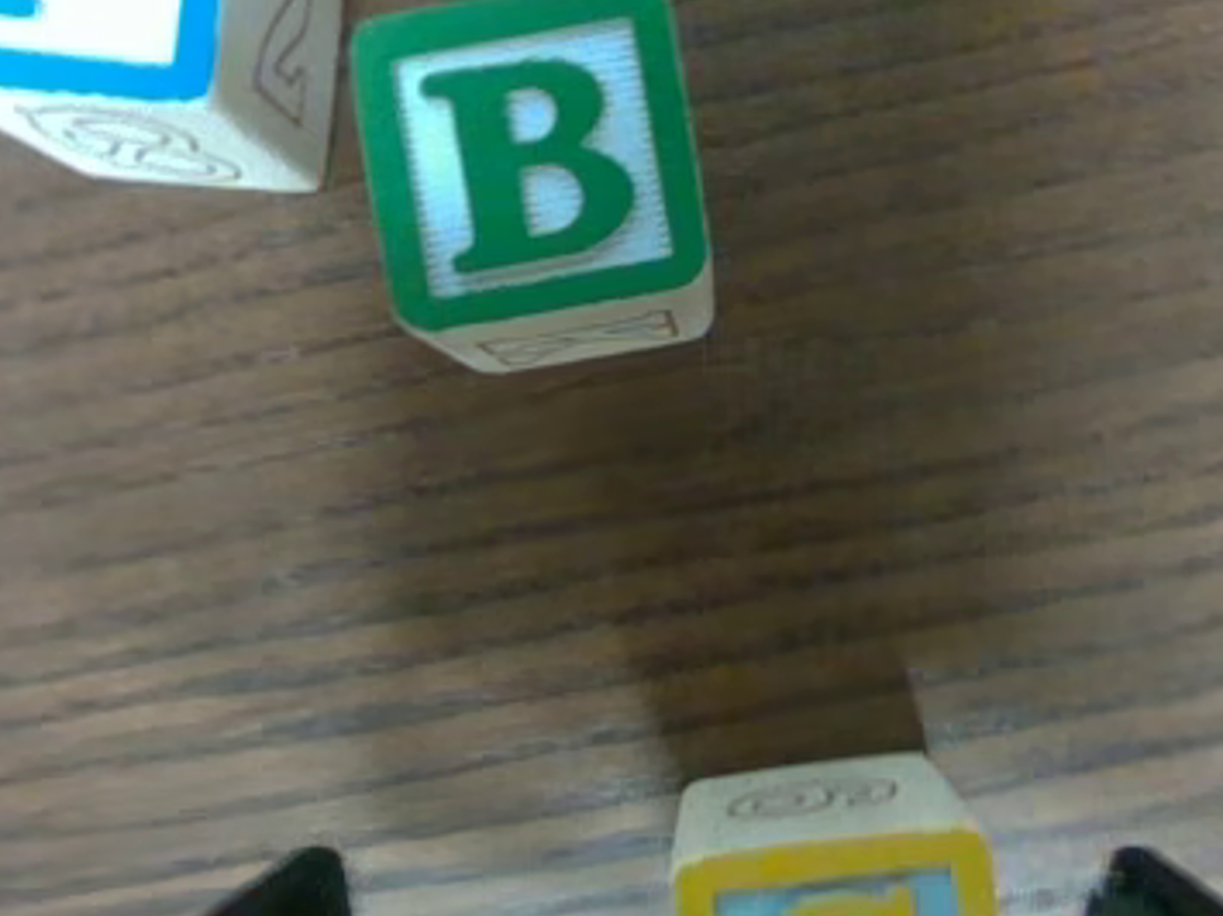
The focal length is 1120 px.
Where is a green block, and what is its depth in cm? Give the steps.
Location: (521, 98)
Edges: (372, 205), (695, 151)
Size in pixels = sqrt((695 - 372)**2 + (205 - 151)**2) = 327 px
Real size ~ 3.0 cm
Distance = focal length * real size / size in pixels = 1120 * 3.0 / 327 = 10.3 cm
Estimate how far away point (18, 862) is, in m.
0.134
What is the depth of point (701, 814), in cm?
12.1
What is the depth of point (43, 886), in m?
0.134
